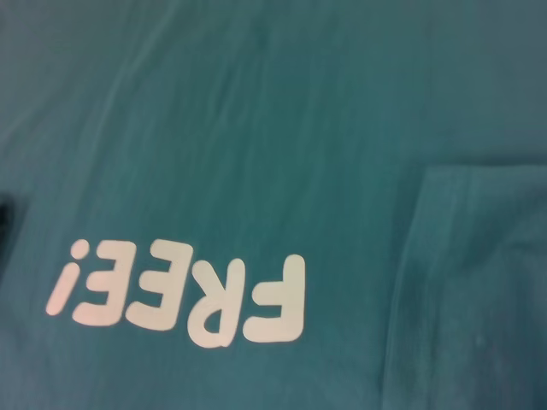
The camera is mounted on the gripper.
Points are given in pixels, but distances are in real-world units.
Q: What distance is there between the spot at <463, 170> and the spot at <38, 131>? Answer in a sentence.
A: The real-world distance between the spot at <463, 170> and the spot at <38, 131> is approximately 313 mm.
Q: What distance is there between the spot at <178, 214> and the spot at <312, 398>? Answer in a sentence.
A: The real-world distance between the spot at <178, 214> and the spot at <312, 398> is approximately 139 mm.
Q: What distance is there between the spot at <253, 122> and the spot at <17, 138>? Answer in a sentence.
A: The real-world distance between the spot at <253, 122> and the spot at <17, 138> is approximately 203 mm.
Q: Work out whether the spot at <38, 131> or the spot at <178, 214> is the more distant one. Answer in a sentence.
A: In this photo, of the spot at <38, 131> and the spot at <178, 214>, the more distant one is the spot at <38, 131>.
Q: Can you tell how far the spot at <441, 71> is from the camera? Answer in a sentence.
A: The distance between the lens and the spot at <441, 71> is 294 mm.
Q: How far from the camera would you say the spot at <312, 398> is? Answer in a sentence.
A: Looking through the camera, the spot at <312, 398> is about 257 mm away.
